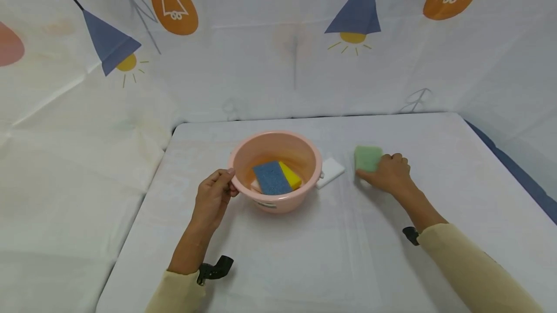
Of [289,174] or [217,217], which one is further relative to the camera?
[289,174]

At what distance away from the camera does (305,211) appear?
0.509m

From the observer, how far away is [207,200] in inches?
14.26

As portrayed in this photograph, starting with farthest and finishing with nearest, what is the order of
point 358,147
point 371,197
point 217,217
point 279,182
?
point 358,147, point 371,197, point 279,182, point 217,217

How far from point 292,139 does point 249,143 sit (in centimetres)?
11.0

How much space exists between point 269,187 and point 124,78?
0.460 m

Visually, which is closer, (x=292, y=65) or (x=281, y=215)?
(x=281, y=215)

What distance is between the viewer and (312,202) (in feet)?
1.710

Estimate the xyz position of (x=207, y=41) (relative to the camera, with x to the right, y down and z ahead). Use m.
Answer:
(-0.183, -0.331, 0.511)

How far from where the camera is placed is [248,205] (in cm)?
52.2

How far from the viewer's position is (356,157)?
1.833ft

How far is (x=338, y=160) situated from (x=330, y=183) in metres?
0.093

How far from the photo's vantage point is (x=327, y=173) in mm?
548

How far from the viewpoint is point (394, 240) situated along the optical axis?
0.454m

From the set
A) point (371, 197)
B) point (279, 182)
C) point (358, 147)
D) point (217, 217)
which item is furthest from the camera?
point (358, 147)

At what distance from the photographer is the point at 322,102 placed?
26.72 inches

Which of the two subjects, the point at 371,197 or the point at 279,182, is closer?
the point at 279,182

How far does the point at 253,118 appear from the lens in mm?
738

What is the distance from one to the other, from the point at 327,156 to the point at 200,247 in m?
0.409

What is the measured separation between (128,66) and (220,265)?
1.826 ft

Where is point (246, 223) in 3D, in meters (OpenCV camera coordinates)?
(-0.080, 0.182, 0.493)

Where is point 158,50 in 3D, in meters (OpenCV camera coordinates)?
(-0.318, -0.317, 0.528)

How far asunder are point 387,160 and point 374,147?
89 mm
